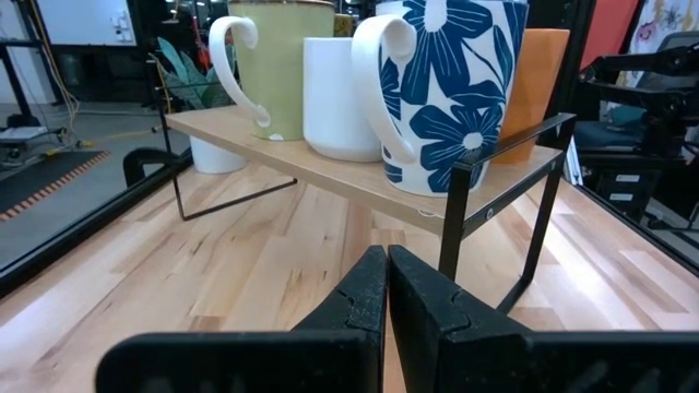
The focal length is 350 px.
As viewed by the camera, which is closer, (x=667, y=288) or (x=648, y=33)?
(x=667, y=288)

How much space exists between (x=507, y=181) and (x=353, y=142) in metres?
0.116

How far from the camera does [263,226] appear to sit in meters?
0.500

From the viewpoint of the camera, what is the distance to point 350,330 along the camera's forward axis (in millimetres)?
58

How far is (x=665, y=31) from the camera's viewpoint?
2664 mm

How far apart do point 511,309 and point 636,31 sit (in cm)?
364.9

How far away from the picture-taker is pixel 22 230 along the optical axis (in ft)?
6.978

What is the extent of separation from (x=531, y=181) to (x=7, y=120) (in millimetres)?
4735

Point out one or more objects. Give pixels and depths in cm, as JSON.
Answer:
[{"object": "blue-flowered mug", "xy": [459, 92], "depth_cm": 19.3}]

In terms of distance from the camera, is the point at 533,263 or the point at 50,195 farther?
the point at 50,195

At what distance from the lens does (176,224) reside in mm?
501

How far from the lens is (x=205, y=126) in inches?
15.47

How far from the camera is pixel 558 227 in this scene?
1.656ft

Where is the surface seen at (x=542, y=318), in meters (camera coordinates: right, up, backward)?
(0.189, -0.119, -0.350)

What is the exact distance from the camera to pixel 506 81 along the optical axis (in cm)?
19.5

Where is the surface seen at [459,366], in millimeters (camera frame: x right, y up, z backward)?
(16, -25, -53)

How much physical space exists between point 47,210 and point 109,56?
10.488 feet

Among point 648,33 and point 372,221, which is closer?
point 372,221
